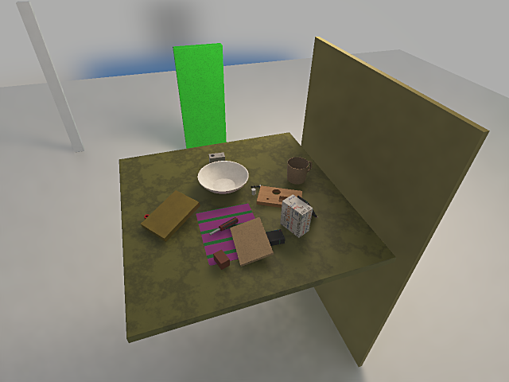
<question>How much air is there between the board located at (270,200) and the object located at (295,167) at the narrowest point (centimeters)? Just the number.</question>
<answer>6.0</answer>
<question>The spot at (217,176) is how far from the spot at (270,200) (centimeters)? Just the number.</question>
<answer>27.3</answer>
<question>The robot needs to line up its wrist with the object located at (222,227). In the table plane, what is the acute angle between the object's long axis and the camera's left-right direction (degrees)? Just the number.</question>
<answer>40</answer>
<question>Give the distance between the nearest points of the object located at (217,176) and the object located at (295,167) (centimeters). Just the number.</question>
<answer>17.1</answer>
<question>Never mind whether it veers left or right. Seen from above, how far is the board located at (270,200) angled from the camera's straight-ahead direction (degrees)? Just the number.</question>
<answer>81</answer>
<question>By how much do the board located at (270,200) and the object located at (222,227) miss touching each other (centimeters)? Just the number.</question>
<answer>12.1</answer>
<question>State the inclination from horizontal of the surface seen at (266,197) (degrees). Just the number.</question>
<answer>1</answer>
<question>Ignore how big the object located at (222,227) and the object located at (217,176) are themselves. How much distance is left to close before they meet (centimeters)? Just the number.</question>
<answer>11.6</answer>
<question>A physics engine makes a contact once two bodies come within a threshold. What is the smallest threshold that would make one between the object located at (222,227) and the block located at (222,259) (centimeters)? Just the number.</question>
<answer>9.3</answer>
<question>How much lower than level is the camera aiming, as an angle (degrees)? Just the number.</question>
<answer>40</answer>
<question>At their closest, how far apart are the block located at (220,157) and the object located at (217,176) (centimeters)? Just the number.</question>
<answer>6.0</answer>
